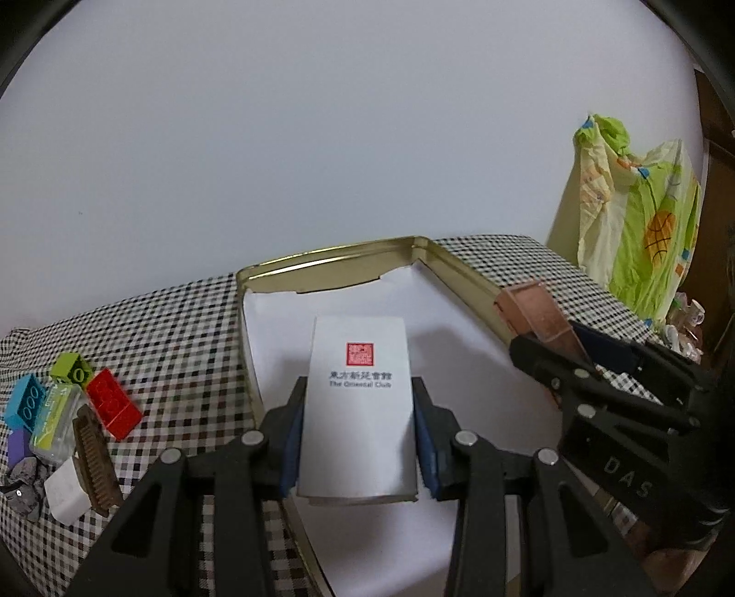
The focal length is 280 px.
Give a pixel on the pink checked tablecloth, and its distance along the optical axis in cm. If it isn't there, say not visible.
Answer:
not visible
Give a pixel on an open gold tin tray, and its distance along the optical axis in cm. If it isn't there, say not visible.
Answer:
x=330, y=260, 28 cm
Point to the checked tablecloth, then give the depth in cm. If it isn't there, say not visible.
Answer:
x=175, y=331, 25 cm
